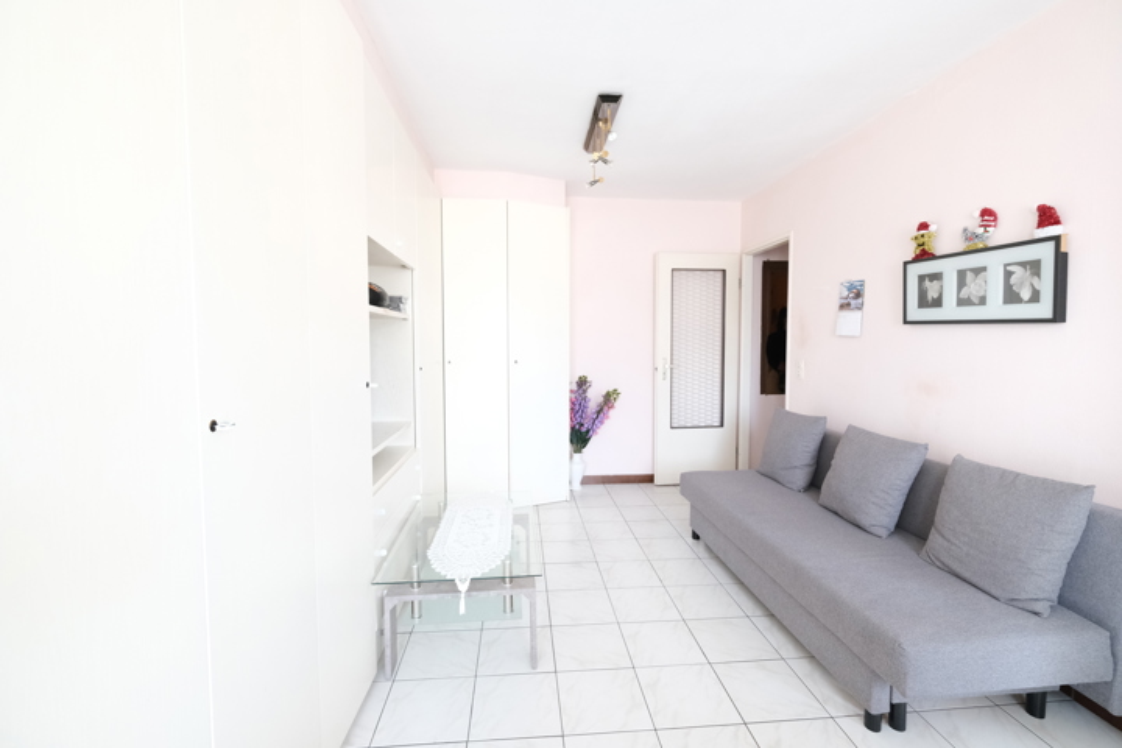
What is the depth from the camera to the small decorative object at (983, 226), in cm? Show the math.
Edges: (988, 207), (966, 250)
Physical span across the line of sight ≈ 20.7 cm
Apparent span = √((988 − 966)² + (250 − 207)²) = 48 px
Focal length ≈ 470 px
Depth = focal length × physical span ÷ apparent span = 470 × 20.7 ÷ 48 = 202.7 cm
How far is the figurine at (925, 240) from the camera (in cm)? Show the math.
Edges: (924, 220), (921, 259)
Physical span across the line of sight ≈ 18.1 cm
Apparent span = √((924 − 921)² + (259 − 220)²) = 39 px
Depth = focal length × physical span ÷ apparent span = 470 × 18.1 ÷ 39 = 218.1 cm
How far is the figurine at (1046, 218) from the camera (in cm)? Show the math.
Edges: (1045, 204), (1045, 236)
Physical span across the line of sight ≈ 11.8 cm
Apparent span = 236 − 204 = 32 px
Depth = focal length × physical span ÷ apparent span = 470 × 11.8 ÷ 32 = 173.3 cm
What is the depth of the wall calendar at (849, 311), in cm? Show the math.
Edges: (852, 280), (847, 336)
Physical span across the line of sight ≈ 33.8 cm
Apparent span = √((852 − 847)² + (336 − 280)²) = 56 px
Depth = focal length × physical span ÷ apparent span = 470 × 33.8 ÷ 56 = 283.7 cm
